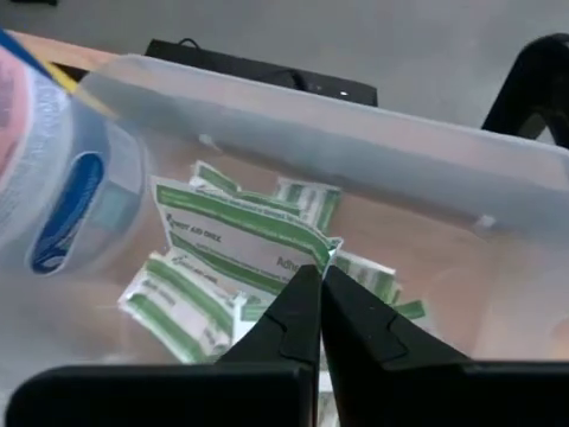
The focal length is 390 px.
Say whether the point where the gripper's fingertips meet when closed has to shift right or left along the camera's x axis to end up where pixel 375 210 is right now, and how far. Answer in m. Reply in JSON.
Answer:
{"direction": "right", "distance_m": 0.032}

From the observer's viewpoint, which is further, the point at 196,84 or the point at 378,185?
the point at 378,185

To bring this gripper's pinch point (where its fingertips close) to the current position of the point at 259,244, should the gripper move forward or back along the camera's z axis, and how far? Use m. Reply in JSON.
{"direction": "forward", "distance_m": 0.058}

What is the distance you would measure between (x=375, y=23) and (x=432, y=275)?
45.17 inches

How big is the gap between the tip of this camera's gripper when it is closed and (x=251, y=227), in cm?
6.3

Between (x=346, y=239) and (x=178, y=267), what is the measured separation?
0.277 ft

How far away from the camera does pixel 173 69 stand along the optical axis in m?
0.15

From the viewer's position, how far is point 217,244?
0.17 metres

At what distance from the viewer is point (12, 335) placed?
157 mm

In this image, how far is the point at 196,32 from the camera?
1306mm

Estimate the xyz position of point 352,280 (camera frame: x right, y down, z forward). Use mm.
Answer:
(17, 16, 93)

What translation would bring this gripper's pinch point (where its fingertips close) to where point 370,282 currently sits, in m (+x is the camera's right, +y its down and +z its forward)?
(0.024, 0.010, 0.048)

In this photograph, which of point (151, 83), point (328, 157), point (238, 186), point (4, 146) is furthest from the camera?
point (238, 186)

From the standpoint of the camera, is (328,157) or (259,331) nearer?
(259,331)

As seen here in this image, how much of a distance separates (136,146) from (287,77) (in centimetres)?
47.8

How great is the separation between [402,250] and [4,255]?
167 millimetres

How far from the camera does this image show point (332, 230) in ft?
0.61

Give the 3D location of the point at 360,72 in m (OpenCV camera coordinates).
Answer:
(0.221, -0.406, 1.106)

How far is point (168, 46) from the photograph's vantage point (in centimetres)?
74.8

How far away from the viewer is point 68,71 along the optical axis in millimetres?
265

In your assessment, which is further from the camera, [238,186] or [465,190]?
[238,186]

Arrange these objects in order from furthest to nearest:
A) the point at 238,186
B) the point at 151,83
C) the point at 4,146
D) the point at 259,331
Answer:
the point at 238,186, the point at 151,83, the point at 4,146, the point at 259,331

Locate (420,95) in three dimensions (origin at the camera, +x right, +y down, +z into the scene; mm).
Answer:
(370, -322, 1042)

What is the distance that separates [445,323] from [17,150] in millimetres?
185

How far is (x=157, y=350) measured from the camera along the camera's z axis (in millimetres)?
198

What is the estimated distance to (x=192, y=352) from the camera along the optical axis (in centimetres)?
17.3

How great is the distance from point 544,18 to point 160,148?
46.81 inches
